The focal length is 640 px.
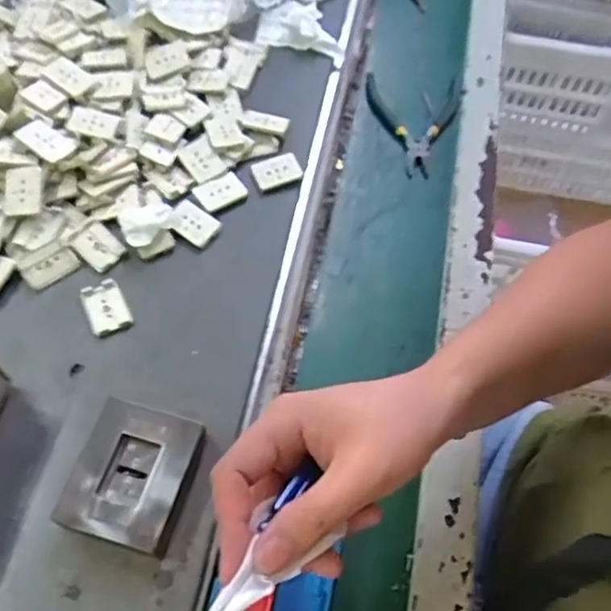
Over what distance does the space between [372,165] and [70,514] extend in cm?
38.3

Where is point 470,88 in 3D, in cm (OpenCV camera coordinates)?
(16.7, -22.0, 64.7)

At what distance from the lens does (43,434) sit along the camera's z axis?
41.8 cm

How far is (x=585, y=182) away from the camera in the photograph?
43.43 inches

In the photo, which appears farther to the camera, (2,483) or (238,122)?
(238,122)

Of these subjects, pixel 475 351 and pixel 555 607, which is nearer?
pixel 475 351

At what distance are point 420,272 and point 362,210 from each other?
0.257 ft

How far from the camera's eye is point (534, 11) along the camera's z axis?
1589 millimetres

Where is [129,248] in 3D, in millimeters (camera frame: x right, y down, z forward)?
(-131, -42, 476)

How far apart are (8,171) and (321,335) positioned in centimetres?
26.7

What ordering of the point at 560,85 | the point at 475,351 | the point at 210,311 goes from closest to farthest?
1. the point at 475,351
2. the point at 210,311
3. the point at 560,85

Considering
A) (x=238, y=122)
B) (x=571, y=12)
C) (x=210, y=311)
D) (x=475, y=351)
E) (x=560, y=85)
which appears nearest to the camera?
(x=475, y=351)

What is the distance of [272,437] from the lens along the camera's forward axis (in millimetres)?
285

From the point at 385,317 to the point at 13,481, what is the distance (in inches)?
11.29

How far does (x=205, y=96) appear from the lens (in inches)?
21.49

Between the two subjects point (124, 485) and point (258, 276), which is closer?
point (124, 485)

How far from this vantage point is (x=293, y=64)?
0.59m

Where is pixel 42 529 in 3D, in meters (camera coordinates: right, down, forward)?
(-0.161, 0.137, 0.390)

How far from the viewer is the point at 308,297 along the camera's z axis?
535 mm

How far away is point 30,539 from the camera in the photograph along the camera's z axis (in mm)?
388

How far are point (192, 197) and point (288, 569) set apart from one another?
1.042 feet

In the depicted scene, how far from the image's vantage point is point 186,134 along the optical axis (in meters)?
0.53

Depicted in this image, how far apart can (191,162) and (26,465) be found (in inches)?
10.09
